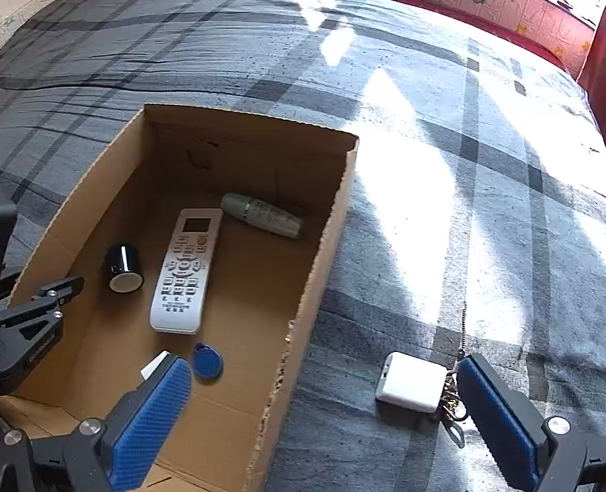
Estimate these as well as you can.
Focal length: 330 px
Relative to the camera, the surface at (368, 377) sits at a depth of 10.0in.
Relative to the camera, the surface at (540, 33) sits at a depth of 29.7in.
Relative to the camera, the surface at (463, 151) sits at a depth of 15.6in.
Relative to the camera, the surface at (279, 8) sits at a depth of 24.5in.
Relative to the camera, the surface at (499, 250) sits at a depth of 12.4in.
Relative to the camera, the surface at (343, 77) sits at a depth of 18.7in.
